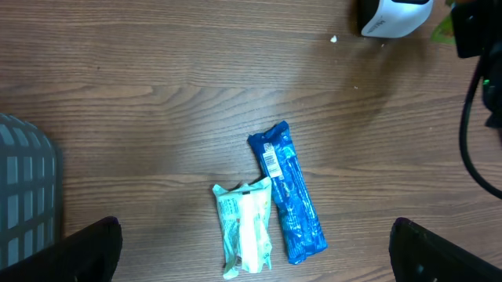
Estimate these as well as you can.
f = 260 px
Operator: By how much should the gripper move forward to bring its tips level with the blue packet near [272, 146] (centimetres)?
Robot: 24.2
Operator: Which direction, left or right, aligns the end effector with the blue packet near [272, 146]?
Robot: right
